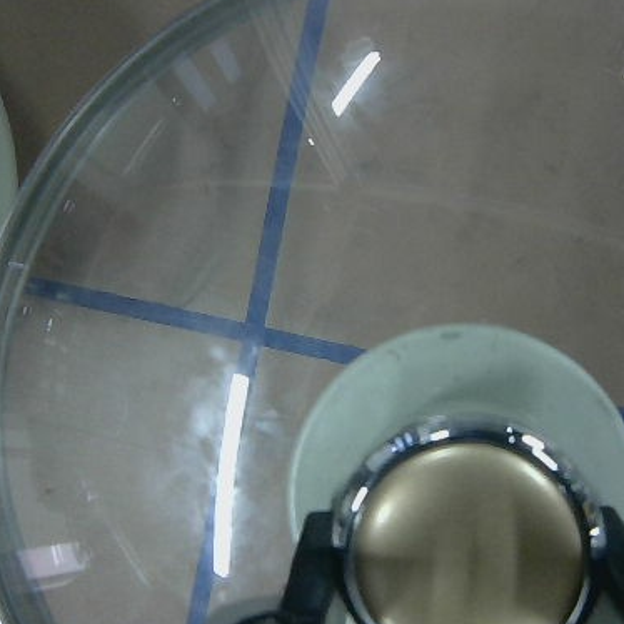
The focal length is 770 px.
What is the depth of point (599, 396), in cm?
16.6
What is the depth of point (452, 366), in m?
0.16
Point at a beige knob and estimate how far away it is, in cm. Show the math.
Location: (466, 551)
Endpoints: (351, 554), (583, 554)
Span in the image = 583 - 351 = 232 px
Real span ~ 4.1 cm
Depth = focal length * real span / span in the image = 770 * 4.1 / 232 = 13.6 cm
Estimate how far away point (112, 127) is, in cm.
20.4
